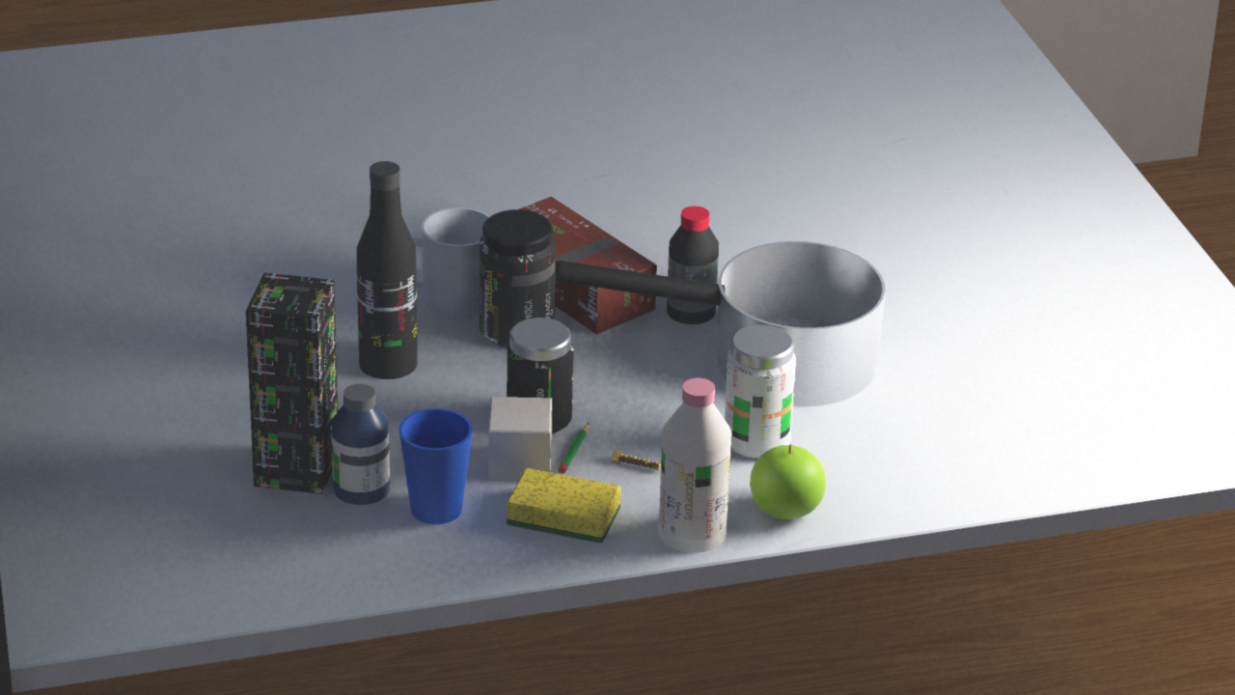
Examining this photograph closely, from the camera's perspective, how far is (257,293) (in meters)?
3.02

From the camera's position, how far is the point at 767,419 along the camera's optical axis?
314.0cm

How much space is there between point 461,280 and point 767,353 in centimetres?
39.7

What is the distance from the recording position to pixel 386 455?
10.106ft

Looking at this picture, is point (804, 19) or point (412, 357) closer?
point (412, 357)

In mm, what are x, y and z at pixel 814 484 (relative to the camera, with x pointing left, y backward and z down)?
(-188, -3054, 130)

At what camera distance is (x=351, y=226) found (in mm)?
3527

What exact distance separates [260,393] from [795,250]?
2.026 ft

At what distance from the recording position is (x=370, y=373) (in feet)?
10.75

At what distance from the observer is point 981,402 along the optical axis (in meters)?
3.27

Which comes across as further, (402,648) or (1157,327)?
(402,648)

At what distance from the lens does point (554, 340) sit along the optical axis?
124.09 inches

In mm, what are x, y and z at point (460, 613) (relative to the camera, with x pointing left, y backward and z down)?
(146, -2976, 247)

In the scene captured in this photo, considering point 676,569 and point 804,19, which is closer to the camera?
point 676,569

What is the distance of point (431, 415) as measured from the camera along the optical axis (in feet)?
10.06

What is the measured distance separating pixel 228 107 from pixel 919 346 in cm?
90.8

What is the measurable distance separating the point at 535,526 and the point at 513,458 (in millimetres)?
86
